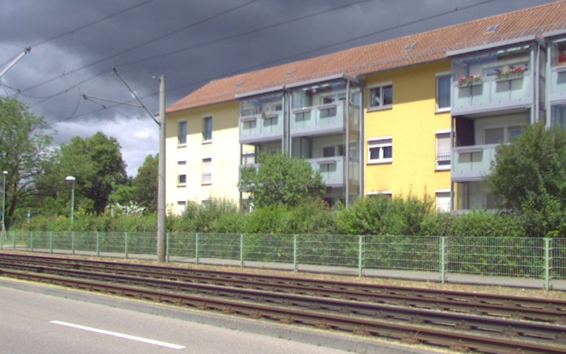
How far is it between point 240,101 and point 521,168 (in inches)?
885

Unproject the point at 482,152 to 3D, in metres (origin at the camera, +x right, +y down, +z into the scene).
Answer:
(8.07, -0.93, 23.06)

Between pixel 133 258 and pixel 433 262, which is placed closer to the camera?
pixel 433 262

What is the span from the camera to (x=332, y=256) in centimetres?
1907

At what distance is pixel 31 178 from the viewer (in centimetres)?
7448

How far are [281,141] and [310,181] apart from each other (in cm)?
585

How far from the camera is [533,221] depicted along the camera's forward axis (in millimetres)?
14506

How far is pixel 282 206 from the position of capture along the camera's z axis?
22.0 m

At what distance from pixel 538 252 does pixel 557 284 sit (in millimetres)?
2575

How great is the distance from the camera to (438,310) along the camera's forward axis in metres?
10.2

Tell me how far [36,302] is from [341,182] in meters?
18.7

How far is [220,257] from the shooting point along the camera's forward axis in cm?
2377

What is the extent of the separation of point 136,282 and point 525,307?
999 centimetres

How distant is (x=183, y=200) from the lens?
38176mm

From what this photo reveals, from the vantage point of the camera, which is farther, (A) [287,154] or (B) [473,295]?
(A) [287,154]

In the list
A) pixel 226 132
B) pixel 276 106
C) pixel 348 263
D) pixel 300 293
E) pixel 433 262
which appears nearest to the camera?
pixel 300 293

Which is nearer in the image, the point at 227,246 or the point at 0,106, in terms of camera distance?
the point at 227,246

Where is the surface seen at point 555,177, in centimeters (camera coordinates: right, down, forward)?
(694, 1, 1450)

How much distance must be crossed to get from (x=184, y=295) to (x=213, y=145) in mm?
25678

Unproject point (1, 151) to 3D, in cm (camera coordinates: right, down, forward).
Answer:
(-3205, -280, 6632)

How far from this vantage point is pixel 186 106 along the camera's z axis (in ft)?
128

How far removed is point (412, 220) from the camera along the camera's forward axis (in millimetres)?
17090

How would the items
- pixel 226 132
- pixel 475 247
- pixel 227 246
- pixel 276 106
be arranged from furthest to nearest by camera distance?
pixel 226 132 → pixel 276 106 → pixel 227 246 → pixel 475 247
